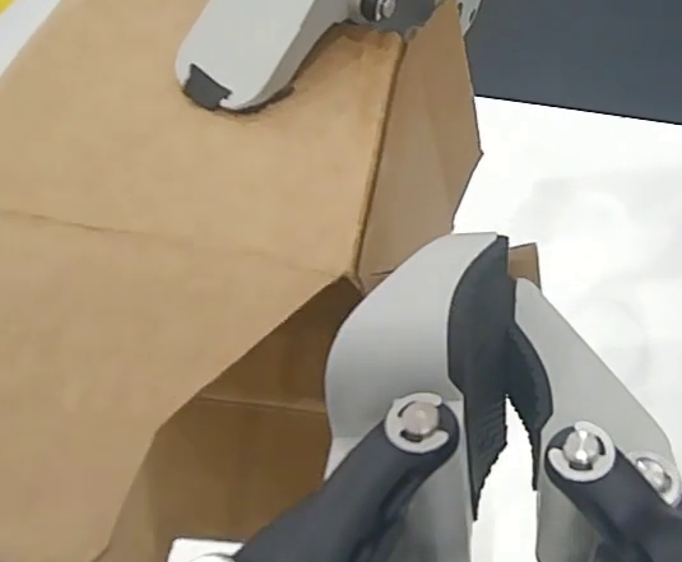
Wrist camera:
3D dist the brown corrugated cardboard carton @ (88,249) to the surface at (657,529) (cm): 10.5
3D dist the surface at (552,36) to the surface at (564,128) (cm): 69.4
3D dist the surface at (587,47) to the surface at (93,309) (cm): 123.2
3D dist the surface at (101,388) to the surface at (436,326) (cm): 5.7
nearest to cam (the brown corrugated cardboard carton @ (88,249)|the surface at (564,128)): brown corrugated cardboard carton @ (88,249)
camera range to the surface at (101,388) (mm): 111
